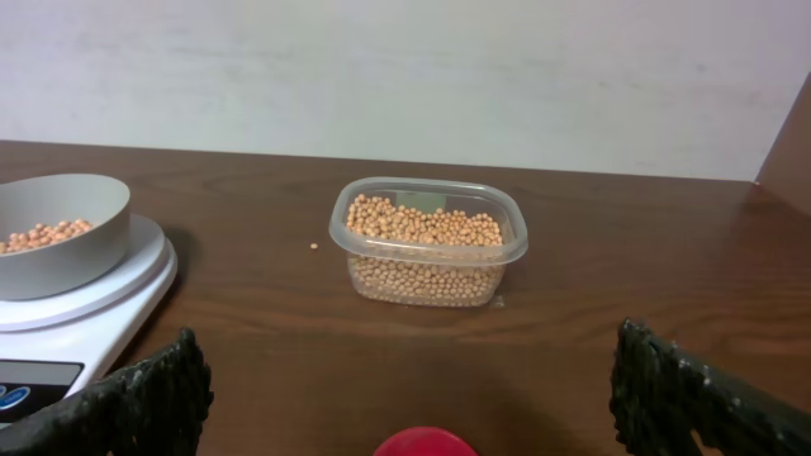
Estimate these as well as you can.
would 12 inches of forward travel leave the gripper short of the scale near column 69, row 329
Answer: nope
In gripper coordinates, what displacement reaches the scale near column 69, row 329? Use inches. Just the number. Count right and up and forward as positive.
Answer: [-9, -4, 6]
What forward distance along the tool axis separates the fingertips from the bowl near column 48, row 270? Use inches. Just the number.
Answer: 6
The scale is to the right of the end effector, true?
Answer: nope
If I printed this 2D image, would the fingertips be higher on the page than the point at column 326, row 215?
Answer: nope
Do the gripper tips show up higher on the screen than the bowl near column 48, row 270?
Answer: nope
